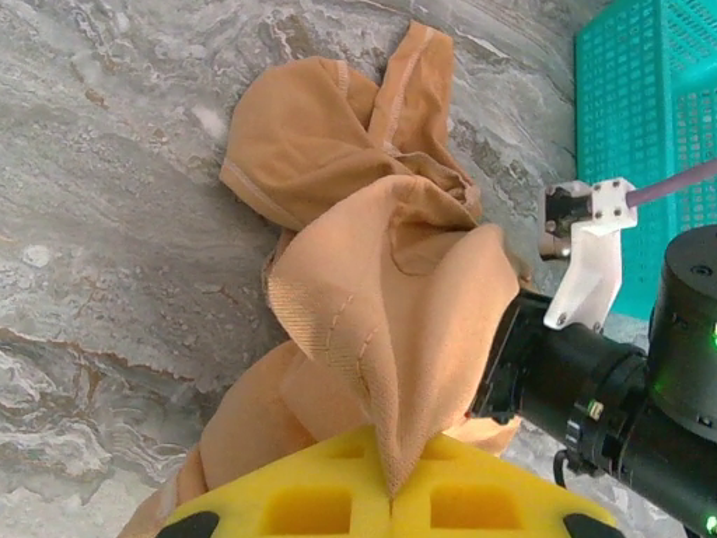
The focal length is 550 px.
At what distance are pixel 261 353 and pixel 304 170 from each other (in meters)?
0.107

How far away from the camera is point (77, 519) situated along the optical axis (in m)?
0.259

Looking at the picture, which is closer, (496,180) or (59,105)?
(59,105)

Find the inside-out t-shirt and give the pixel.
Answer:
(390, 292)

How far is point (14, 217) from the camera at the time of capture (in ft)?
0.824

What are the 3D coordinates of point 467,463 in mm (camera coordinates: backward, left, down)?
(-76, -15, 27)

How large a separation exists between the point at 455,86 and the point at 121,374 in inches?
12.47

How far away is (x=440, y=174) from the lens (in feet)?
1.266

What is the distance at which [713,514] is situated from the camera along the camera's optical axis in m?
0.200

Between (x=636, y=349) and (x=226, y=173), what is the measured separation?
226mm

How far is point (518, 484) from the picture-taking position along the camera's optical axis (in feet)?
0.229

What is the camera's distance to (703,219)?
605 millimetres

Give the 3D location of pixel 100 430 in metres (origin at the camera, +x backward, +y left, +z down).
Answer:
(-0.266, 0.122, 0.076)

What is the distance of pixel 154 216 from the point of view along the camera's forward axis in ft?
0.945

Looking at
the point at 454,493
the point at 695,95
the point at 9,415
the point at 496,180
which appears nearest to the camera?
the point at 454,493

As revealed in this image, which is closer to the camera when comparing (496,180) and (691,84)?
(496,180)

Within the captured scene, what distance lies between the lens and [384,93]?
1.206ft

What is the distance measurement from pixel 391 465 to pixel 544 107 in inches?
19.35
